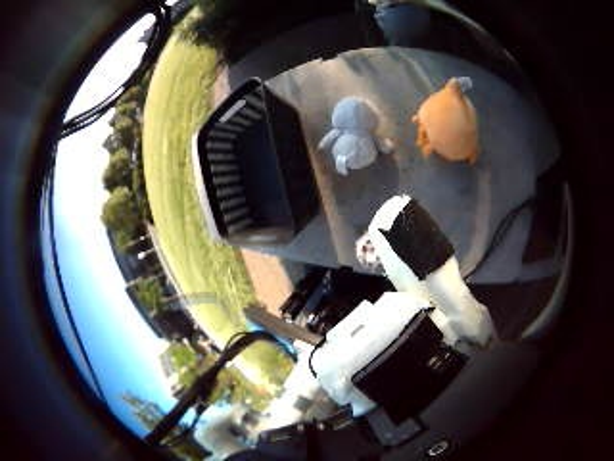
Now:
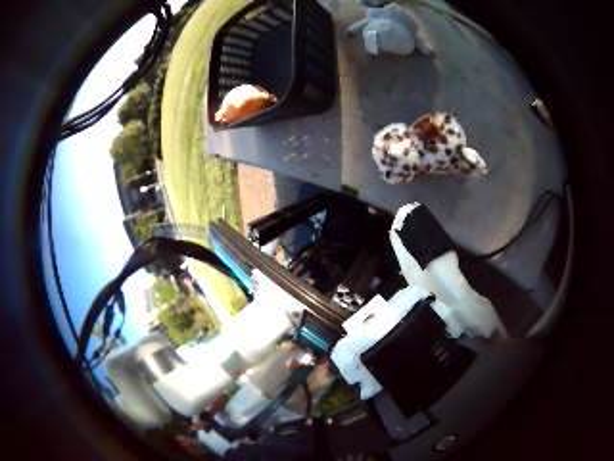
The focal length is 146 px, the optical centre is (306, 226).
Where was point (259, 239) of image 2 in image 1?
[291, 317]
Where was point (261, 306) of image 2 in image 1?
[306, 363]
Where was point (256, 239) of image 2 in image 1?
[287, 317]
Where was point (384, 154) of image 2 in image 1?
[364, 260]
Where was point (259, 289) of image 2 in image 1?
[301, 352]
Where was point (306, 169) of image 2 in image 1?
[309, 256]
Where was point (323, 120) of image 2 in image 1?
[314, 223]
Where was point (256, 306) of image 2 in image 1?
[302, 364]
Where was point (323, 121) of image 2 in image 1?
[315, 224]
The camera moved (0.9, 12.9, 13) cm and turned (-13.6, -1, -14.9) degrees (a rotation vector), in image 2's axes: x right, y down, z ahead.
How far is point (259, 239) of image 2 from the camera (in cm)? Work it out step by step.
Match in image 1: (291, 317)
Lens distortion: too large to triangulate
Estimated depth ≈ 32.0 cm
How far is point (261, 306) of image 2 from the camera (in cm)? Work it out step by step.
Match in image 1: (306, 363)
Lens distortion: too large to triangulate
Estimated depth ≈ 26.5 cm
